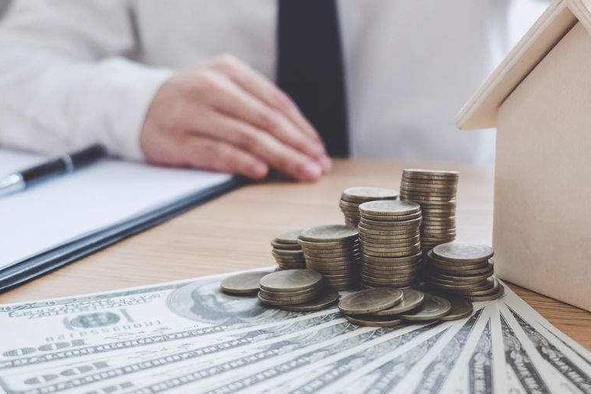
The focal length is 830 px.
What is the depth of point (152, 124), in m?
0.571
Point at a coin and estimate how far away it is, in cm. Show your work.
Pixel: (370, 300)
Endpoints: (338, 307), (403, 294)
Apparent span = sqrt((403 - 338)^2 + (307 - 294)^2) = 66 px
Actual span: about 2.4 cm
Depth = focal length * actual span / apparent span = 830 * 2.4 / 66 = 30.2 cm
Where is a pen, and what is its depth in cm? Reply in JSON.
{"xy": [44, 172], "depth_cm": 50.1}
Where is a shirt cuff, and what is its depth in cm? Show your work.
Pixel: (125, 102)
Endpoints: (117, 154), (131, 60)
Apparent span = sqrt((131 - 117)^2 + (154 - 60)^2) = 95 px
Actual span: about 6.9 cm
Depth = focal length * actual span / apparent span = 830 * 6.9 / 95 = 60.3 cm
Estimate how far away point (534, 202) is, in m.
0.328
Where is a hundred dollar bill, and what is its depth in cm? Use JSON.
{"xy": [103, 324], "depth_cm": 29.5}
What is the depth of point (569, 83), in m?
0.310
